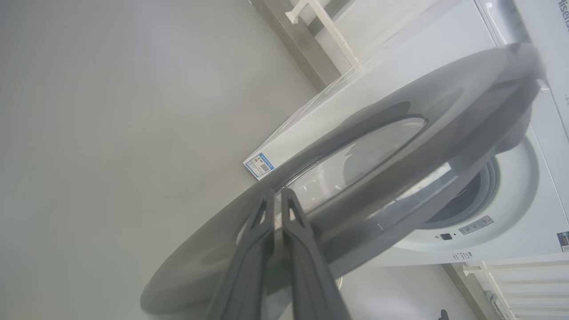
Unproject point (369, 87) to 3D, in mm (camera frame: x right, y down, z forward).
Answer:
(166, -167, 429)

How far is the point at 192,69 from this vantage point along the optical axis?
82.3 cm

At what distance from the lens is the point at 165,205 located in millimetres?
599

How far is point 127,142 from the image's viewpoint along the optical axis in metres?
0.59

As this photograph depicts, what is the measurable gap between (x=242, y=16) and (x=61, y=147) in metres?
1.08

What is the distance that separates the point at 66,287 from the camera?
0.41 meters

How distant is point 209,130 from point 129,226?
0.40m

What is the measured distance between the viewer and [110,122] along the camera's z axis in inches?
22.91

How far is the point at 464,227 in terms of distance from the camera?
547 mm

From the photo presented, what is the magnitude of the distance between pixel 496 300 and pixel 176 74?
8.574 ft

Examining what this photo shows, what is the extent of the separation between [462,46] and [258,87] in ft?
2.76

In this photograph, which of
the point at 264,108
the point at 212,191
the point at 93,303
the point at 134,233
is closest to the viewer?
the point at 93,303

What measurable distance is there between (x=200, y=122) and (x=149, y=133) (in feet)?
0.57

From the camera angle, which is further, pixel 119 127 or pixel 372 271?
pixel 372 271

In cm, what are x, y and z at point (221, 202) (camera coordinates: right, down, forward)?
(-21.3, 10.3, 70.6)

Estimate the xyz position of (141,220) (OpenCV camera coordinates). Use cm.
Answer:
(-37.6, 12.9, 54.9)

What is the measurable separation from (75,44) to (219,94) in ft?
1.48

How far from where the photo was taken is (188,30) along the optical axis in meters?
0.88

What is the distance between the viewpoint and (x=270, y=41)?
1244 mm

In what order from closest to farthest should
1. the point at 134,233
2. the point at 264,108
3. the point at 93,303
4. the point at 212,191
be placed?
the point at 93,303, the point at 134,233, the point at 212,191, the point at 264,108

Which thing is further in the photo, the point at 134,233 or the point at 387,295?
the point at 387,295

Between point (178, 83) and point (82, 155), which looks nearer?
point (82, 155)

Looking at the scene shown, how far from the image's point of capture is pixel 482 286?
169.0 cm
